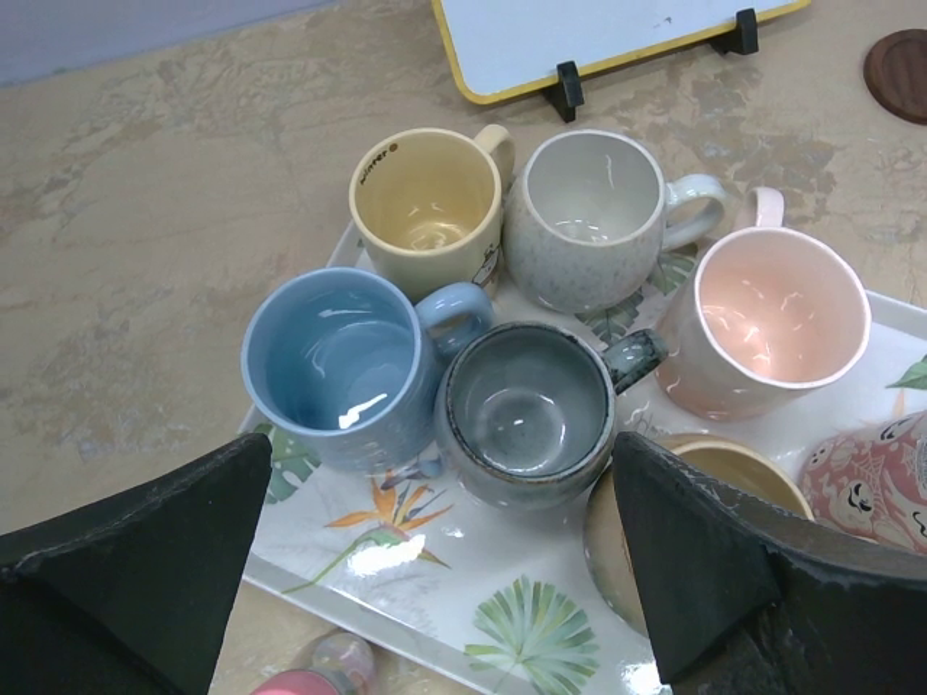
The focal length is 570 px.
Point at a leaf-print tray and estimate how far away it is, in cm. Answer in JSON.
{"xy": [481, 592], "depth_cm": 32.1}
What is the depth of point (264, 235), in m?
0.405
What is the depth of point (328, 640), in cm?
28.6
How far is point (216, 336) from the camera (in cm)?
38.0
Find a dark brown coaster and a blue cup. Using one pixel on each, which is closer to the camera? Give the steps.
Dark brown coaster: pixel (895, 61), depth ~ 43.7 cm
Blue cup: pixel (342, 362), depth ~ 35.4 cm
Compare the depths: 35.4 < 43.7
Answer: blue cup
